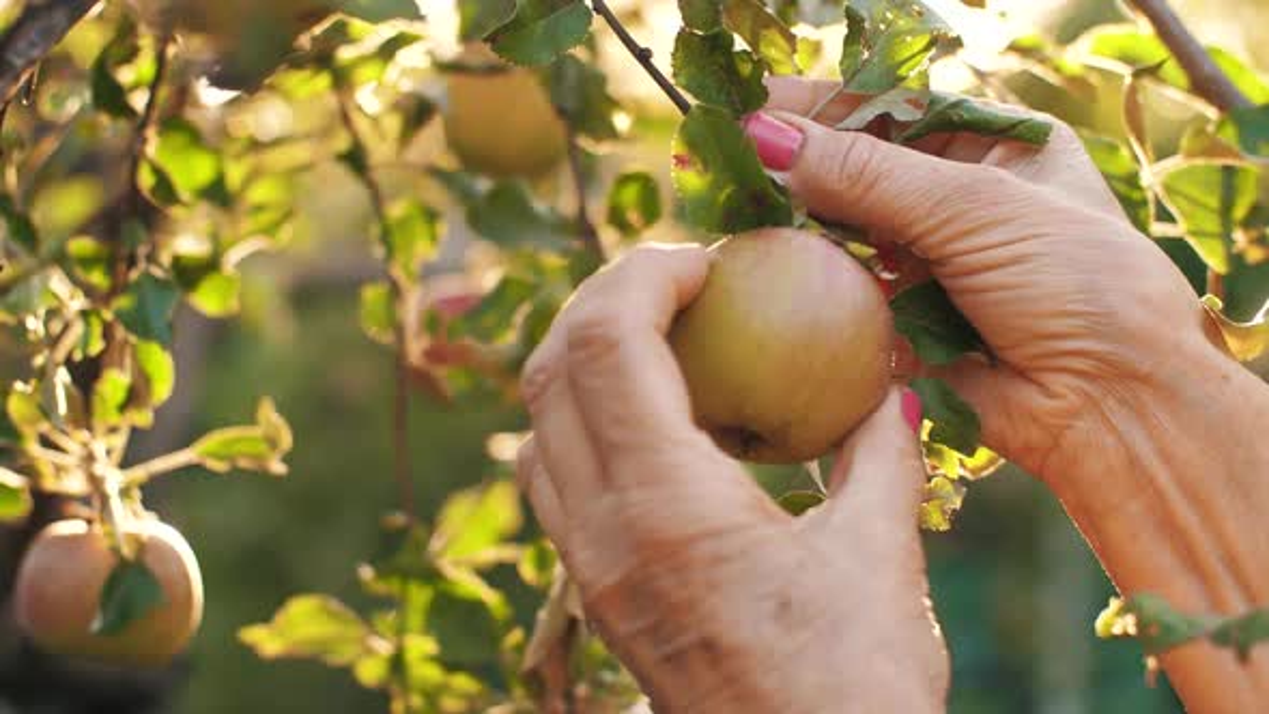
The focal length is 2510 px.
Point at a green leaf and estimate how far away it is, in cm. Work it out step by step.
Location: (977, 121)
Edges: (904, 130), (1052, 127)
Size in the image = √((1052 − 904)² + (130 − 127)²) = 148 px
Real size ≈ 4.3 cm
Depth = focal length × real size ÷ size in the image = 2510 × 4.3 ÷ 148 = 72.9 cm
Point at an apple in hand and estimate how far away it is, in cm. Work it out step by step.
Location: (783, 347)
Edges: (771, 463), (796, 231)
Size in the image = √((796 − 771)² + (463 − 231)²) = 233 px
Real size ≈ 6.5 cm
Depth = focal length × real size ÷ size in the image = 2510 × 6.5 ÷ 233 = 70.0 cm
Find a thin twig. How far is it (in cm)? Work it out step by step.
Location: (398, 327)
Edges: (343, 95), (416, 517)
Size in the image = √((416 − 343)² + (517 − 95)²) = 428 px
Real size ≈ 16.9 cm
Depth = focal length × real size ÷ size in the image = 2510 × 16.9 ÷ 428 = 99.1 cm
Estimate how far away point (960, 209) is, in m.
0.724
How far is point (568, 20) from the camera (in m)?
0.724
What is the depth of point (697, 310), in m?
0.700
